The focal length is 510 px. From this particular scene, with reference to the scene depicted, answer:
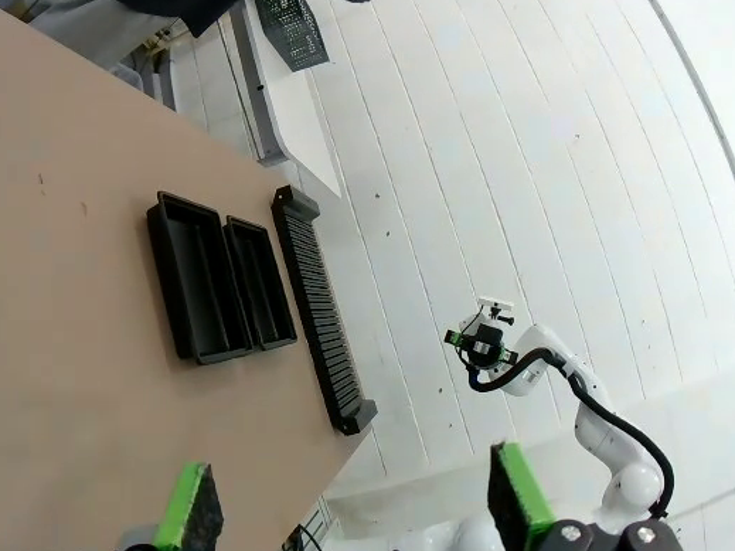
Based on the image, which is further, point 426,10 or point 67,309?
point 426,10

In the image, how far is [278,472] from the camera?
2.051ft

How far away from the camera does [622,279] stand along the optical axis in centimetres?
190.6

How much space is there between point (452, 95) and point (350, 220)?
0.70 meters

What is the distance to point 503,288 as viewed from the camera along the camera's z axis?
6.545 feet

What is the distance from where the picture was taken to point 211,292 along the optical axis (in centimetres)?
60.6

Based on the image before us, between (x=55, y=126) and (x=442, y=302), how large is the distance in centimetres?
177.0

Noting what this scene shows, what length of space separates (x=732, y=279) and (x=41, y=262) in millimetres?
2341

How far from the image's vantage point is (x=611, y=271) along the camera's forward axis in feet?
6.29

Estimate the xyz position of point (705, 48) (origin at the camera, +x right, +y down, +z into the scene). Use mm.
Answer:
(1577, -1085, 1867)

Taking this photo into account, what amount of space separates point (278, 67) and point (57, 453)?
1301 millimetres

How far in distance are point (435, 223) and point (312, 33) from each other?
36.41 inches

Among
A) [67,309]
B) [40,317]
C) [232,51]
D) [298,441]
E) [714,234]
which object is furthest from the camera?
[232,51]

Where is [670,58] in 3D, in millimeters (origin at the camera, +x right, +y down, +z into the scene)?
(1384, -1013, 1922)

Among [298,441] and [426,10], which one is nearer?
[298,441]

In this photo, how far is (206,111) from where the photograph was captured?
7.742 ft

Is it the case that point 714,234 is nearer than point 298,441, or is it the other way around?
point 298,441

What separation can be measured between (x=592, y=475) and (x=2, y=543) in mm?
2042

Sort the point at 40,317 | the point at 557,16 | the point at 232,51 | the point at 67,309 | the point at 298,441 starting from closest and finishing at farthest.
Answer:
the point at 40,317 → the point at 67,309 → the point at 298,441 → the point at 557,16 → the point at 232,51

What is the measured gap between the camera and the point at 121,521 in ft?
1.09

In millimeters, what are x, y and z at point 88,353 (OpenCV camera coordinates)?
(-225, 60, 368)

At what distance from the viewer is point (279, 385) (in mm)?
728

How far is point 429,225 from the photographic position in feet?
6.83
